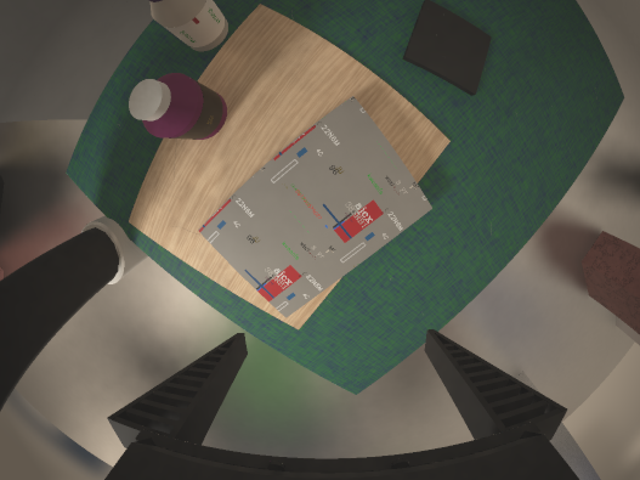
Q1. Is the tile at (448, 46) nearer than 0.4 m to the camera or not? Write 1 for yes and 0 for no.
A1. 1

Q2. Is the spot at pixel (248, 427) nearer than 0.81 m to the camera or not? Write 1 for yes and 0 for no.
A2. 0

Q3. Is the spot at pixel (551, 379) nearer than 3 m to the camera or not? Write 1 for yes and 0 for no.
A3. 1

